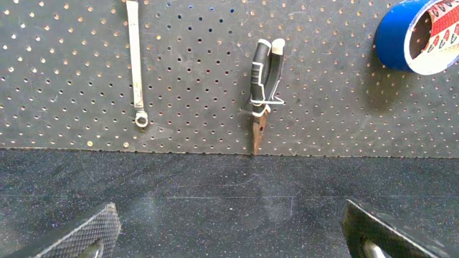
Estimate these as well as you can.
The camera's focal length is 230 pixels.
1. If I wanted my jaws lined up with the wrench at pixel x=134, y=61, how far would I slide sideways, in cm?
left by 13.1 cm
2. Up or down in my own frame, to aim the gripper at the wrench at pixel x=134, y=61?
up
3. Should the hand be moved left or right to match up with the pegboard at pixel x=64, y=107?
left
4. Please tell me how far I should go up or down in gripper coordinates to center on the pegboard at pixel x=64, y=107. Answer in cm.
down by 4.0 cm
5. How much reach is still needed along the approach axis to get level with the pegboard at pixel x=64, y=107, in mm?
211 mm
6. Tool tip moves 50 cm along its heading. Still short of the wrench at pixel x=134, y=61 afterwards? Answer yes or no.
no
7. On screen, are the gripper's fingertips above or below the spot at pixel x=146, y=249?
above
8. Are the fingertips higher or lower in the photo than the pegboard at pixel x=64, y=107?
lower
